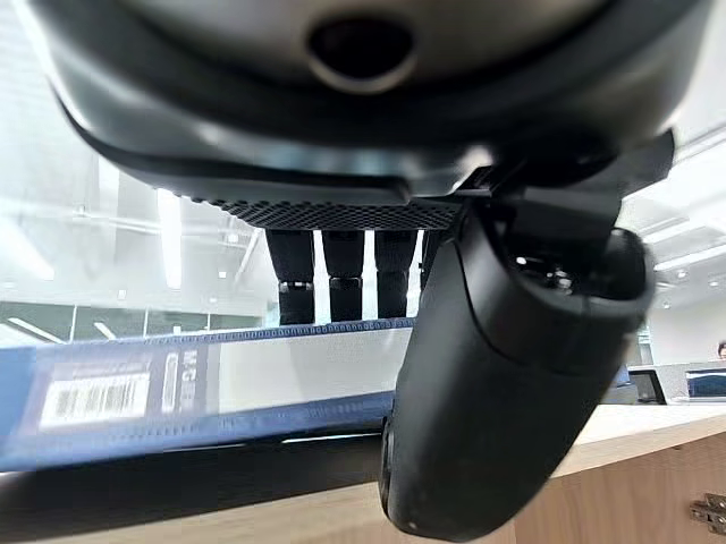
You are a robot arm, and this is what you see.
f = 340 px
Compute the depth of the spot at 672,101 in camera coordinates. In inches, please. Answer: 2 inches.
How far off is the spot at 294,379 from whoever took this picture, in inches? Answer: 5 inches.
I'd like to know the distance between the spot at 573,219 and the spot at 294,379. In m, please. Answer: 0.10 metres.
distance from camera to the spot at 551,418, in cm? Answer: 6 centimetres.
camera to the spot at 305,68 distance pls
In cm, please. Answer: 5 centimetres.
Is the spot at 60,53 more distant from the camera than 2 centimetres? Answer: Yes.
